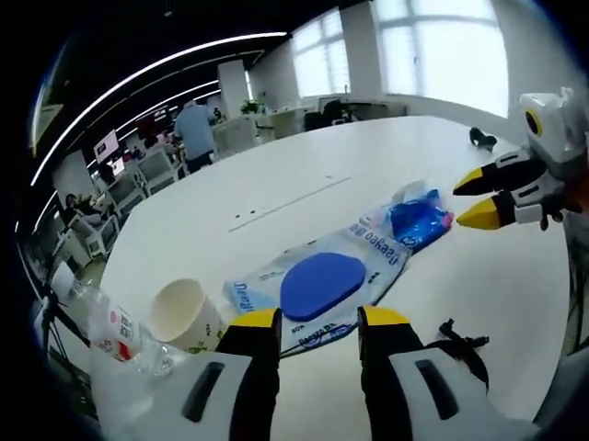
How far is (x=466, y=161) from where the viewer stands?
48.5 cm

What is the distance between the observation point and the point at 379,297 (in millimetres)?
204

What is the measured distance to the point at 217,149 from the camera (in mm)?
1692

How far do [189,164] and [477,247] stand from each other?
2669mm

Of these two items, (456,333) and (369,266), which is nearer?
(456,333)

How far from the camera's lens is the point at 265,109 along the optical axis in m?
2.744

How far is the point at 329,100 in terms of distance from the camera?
236.2 cm

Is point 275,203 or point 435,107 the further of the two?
point 435,107

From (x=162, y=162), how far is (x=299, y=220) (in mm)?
2247

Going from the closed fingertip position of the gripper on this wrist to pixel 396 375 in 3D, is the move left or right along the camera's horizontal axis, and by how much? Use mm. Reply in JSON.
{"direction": "right", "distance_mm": 33}

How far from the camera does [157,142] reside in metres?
1.739

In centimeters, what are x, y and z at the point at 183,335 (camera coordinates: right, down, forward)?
(-10.7, 8.9, 11.4)

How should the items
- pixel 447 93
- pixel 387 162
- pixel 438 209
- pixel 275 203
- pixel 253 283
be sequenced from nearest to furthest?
pixel 253 283 → pixel 438 209 → pixel 275 203 → pixel 387 162 → pixel 447 93

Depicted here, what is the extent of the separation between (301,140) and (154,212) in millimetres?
684

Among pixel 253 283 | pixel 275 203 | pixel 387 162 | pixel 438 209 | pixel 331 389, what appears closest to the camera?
pixel 331 389

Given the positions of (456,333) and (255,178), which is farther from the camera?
(255,178)

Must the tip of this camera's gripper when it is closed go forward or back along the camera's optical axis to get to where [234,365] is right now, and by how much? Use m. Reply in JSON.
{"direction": "back", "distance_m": 0.071}

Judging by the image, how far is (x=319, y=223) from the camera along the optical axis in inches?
12.94

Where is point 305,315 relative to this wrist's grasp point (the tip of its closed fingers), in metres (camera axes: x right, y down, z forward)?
(-0.007, 0.045, 0.069)

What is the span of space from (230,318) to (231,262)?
3.93 inches

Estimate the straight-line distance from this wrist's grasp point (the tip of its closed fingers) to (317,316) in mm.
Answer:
86

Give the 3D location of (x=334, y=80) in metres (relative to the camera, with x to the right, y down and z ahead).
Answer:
(0.367, -2.592, 2.726)

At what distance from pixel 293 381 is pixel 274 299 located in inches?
3.94

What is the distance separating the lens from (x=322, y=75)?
2.870 metres

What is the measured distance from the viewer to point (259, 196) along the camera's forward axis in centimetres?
44.3

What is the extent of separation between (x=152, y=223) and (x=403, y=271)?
0.651 m

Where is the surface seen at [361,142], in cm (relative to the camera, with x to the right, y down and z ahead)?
(18.1, -31.9, 67.9)
